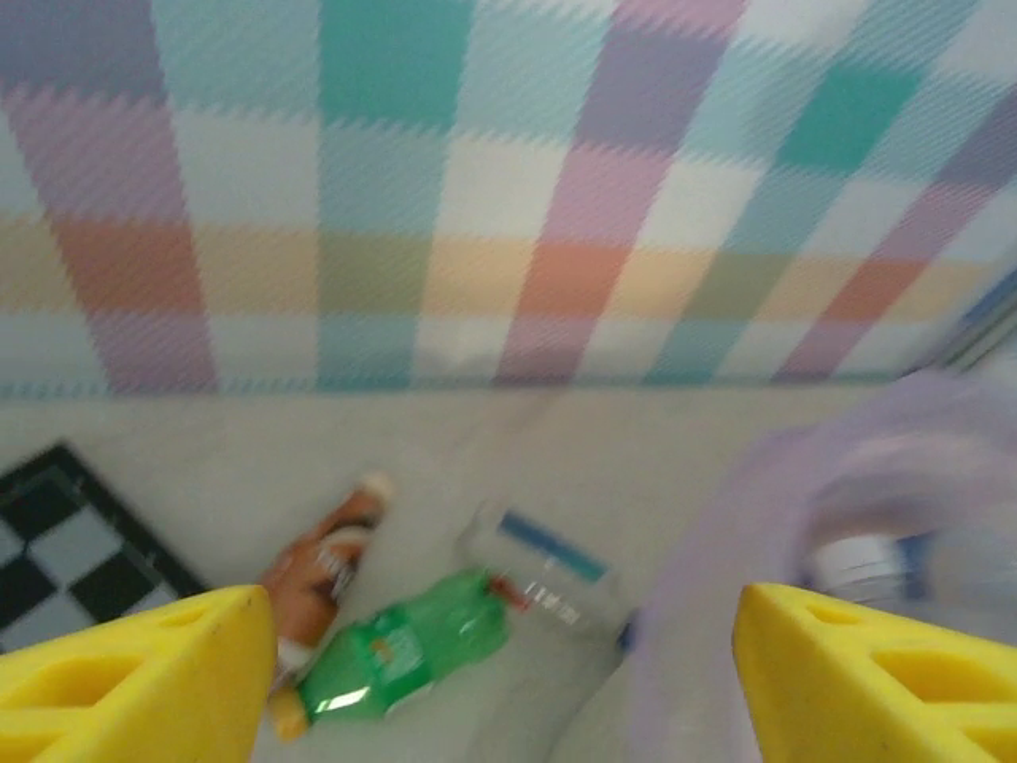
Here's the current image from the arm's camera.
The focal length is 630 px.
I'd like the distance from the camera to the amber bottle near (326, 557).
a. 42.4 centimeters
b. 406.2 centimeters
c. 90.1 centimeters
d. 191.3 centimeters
a
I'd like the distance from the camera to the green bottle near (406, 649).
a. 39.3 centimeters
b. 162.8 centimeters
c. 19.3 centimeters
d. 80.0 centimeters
a
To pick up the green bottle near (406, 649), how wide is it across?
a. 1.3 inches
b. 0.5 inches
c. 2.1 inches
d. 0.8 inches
c
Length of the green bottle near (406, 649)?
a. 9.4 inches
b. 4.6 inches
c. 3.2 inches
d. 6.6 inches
d
